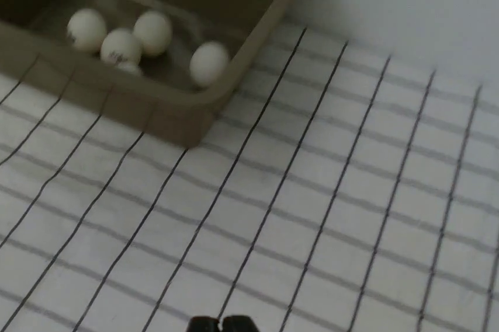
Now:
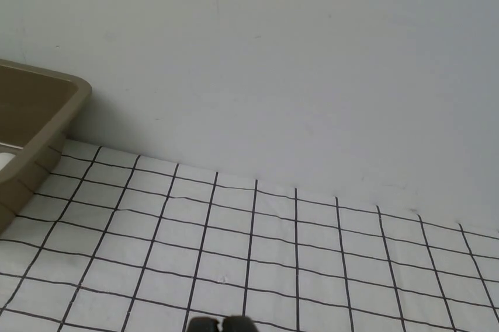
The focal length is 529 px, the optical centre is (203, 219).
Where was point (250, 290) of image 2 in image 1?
[446, 235]
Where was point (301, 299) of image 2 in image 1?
out of view
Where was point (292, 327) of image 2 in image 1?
[485, 287]
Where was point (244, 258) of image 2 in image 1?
[446, 195]
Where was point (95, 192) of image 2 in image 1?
[293, 93]
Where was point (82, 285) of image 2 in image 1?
[272, 207]
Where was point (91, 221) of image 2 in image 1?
[286, 130]
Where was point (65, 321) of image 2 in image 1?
[254, 246]
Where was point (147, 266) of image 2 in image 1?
[338, 193]
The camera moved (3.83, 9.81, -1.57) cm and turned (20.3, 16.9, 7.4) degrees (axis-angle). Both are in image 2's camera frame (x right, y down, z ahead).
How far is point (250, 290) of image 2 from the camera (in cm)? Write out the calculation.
Match in image 1: (446, 235)
Lens distortion: small
Corrected for the turn = (446, 235) rotated by (-20.3, -16.9, -7.4) degrees = (296, 402)
Disparity in y = 402 − 290 = 112 px
Pixels from centre = 402 − 219 = 183 px
Depth = (focal length × move down − pixels from centre × move ahead) ÷ disparity = (529 × 9.81 − 183 × (-1.57)) ÷ 112 = (5189.49 − (-287.31)) ÷ 112 = 5476.8 ÷ 112 = 48.9 cm
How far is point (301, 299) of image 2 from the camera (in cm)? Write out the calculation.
Match in image 1: out of view, so can't triangulate
Depth by eye ≈ 48.6 cm
